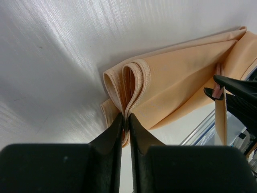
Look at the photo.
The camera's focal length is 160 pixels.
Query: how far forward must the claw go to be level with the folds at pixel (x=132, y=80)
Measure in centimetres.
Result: approximately 1.7 centimetres
